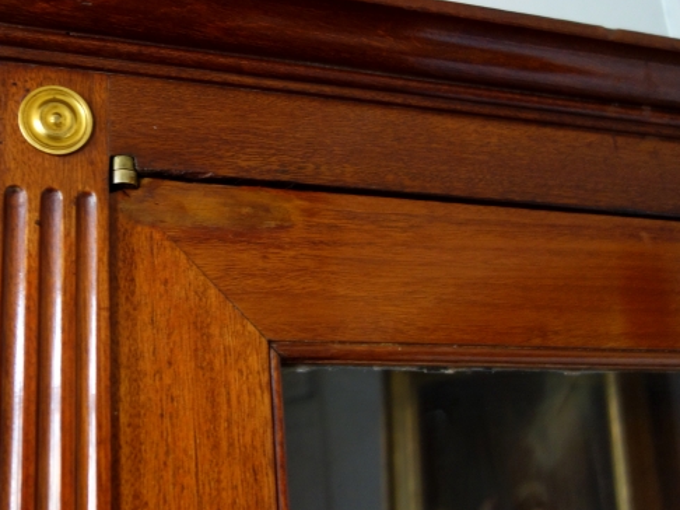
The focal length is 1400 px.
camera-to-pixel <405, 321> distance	90.1 cm
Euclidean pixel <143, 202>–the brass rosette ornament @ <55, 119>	7.3 cm
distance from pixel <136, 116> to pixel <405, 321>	21.6 cm
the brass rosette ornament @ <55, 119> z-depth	85.2 cm
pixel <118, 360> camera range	82.4 cm
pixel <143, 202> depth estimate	86.2 cm
